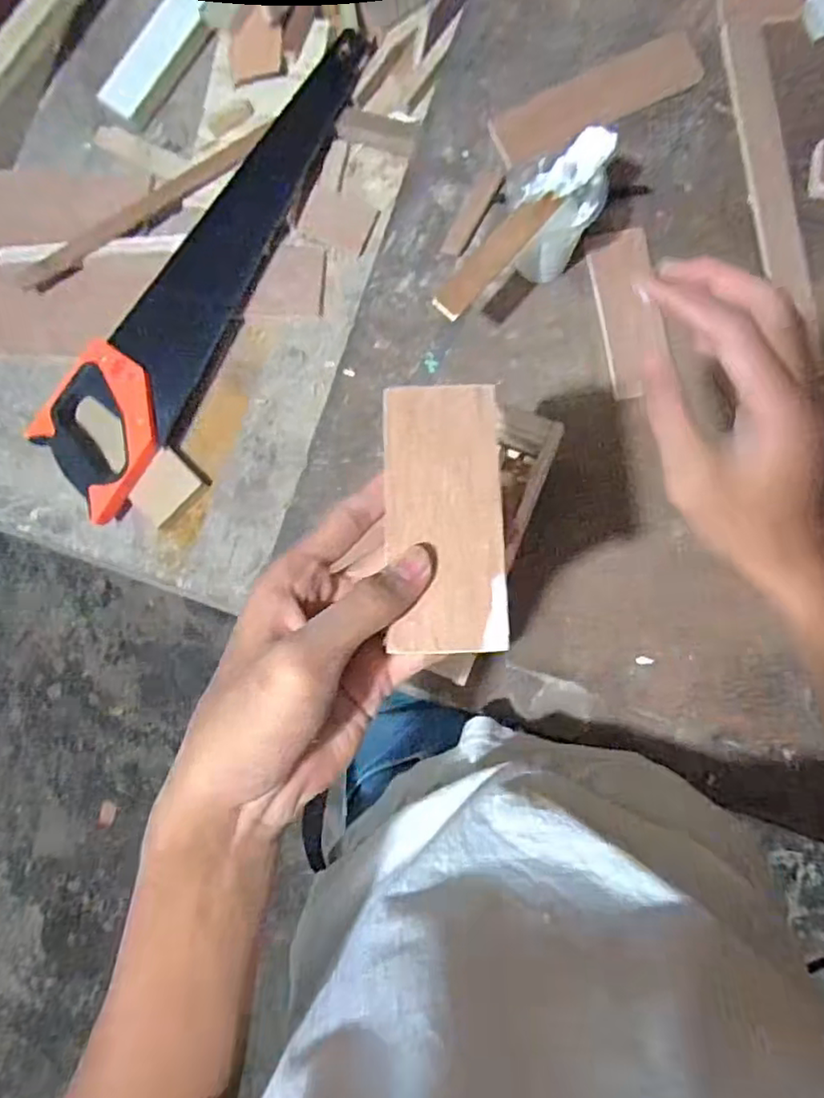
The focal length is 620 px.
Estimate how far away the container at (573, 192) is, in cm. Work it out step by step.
Edge pixels: (604, 126), (514, 270)
Real size ~ 13.6 cm
Apparent size = sqrt((604 - 514)**2 + (270 - 126)**2) = 170 px
Depth = focal length * real size / apparent size = 620 * 13.6 / 170 = 49.6 cm
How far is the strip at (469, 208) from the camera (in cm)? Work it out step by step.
Edge pixels: (498, 168), (446, 256)
Real size ~ 9.1 cm
Apparent size = sqrt((498 - 446)**2 + (256 - 168)**2) = 102 px
Depth = focal length * real size / apparent size = 620 * 9.1 / 102 = 55.3 cm
